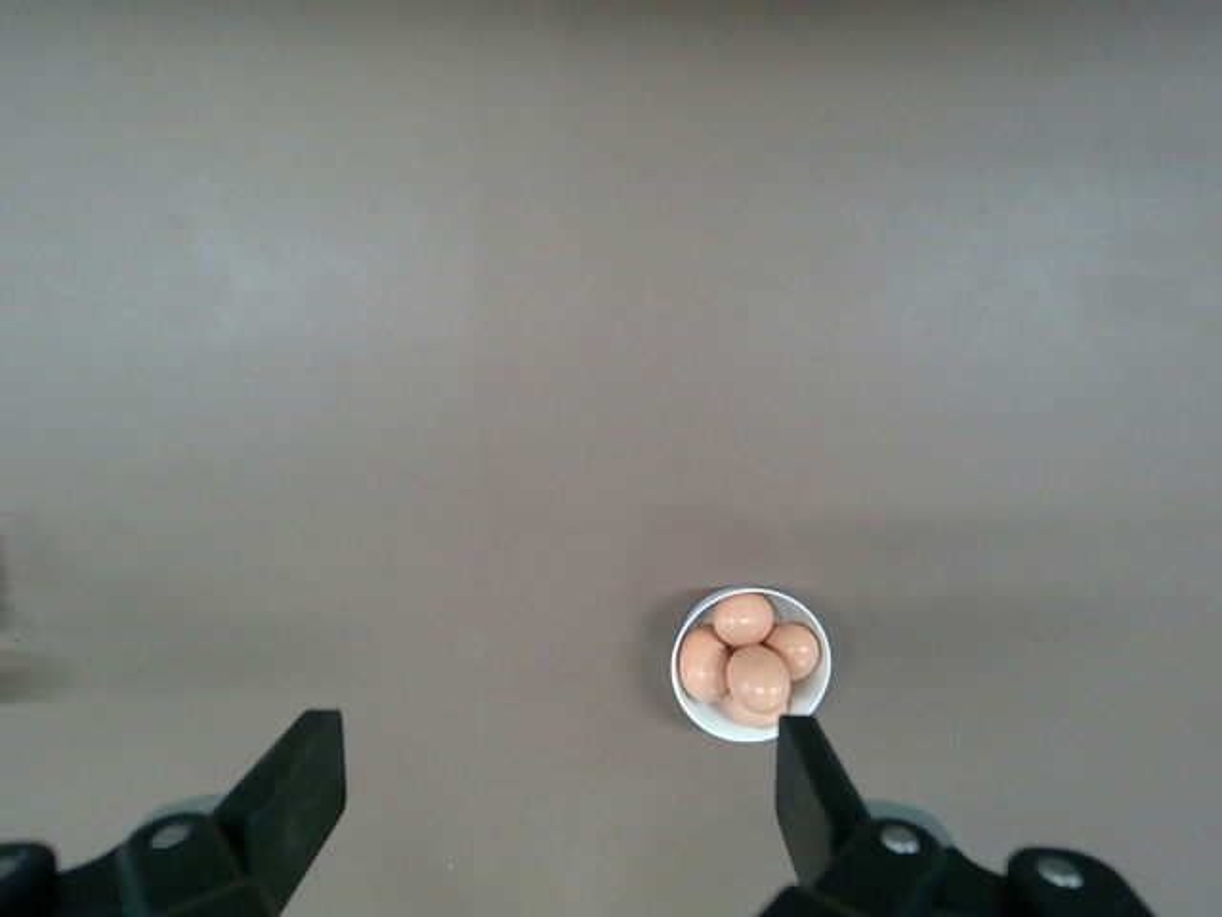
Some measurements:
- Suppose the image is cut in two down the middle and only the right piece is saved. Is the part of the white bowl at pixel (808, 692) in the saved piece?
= yes
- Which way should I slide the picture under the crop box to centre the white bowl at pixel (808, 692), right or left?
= left
